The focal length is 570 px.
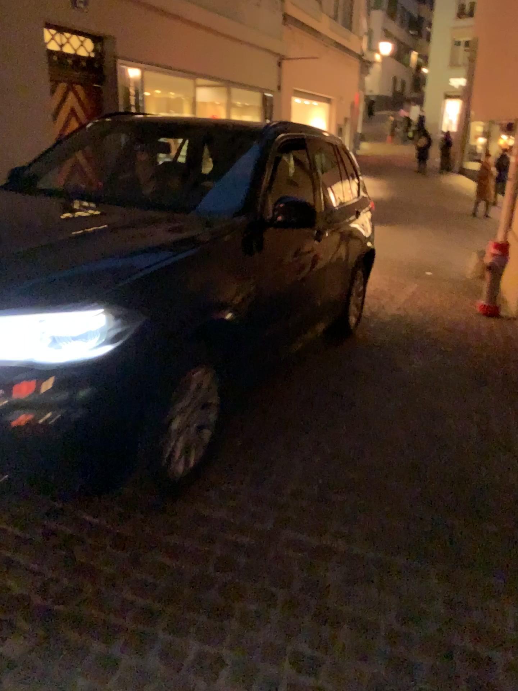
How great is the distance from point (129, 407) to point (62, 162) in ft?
7.65

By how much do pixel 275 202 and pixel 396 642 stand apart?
7.31ft

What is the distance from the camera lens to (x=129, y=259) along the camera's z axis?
2.23 metres

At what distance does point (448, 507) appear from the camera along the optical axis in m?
2.38

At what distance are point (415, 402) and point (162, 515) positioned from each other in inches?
73.6

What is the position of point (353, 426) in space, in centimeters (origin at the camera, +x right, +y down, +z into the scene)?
(54, 50, 322)

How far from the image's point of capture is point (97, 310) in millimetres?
2078

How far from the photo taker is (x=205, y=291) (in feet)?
7.93

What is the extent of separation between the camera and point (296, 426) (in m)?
3.22

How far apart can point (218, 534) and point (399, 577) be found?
0.71 m

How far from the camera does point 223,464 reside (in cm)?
279

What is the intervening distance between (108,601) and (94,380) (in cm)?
74

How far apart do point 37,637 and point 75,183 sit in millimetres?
2505

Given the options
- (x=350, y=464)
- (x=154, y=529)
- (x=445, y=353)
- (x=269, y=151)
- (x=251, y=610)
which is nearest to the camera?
(x=251, y=610)

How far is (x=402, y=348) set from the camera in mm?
4656

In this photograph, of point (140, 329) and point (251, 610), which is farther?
point (140, 329)

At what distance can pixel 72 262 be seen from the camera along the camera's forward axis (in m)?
2.18

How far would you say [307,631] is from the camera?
1.73 meters

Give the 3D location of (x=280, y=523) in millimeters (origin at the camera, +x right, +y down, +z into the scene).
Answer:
(92, 754, 2309)

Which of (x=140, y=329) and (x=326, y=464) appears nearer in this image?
(x=140, y=329)

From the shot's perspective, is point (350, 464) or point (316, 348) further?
point (316, 348)

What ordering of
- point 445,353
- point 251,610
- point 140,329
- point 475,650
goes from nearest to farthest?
1. point 475,650
2. point 251,610
3. point 140,329
4. point 445,353

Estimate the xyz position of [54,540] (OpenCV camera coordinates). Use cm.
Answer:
(-78, 77, 217)
